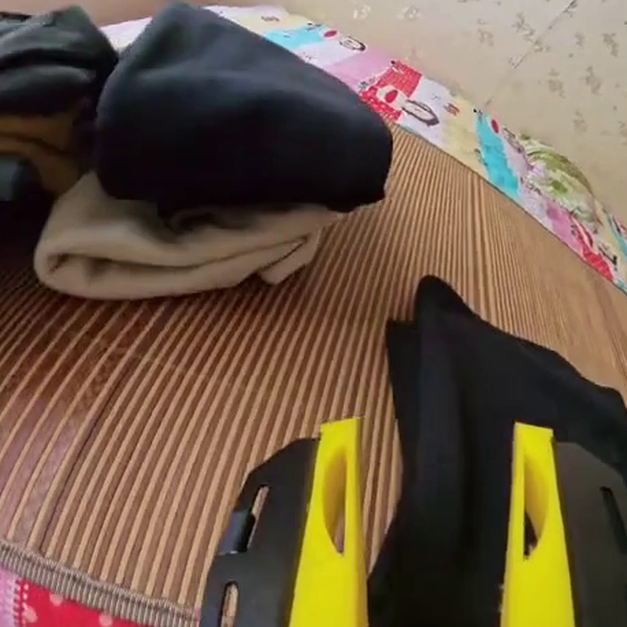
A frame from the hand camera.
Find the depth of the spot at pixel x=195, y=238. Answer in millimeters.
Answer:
Estimated at 297 mm.
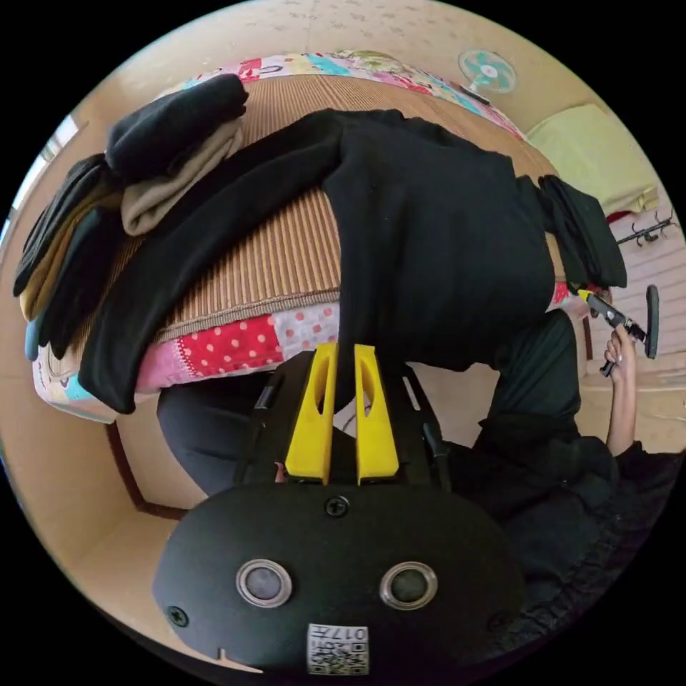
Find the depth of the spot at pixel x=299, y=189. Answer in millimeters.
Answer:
Estimated at 202 mm.
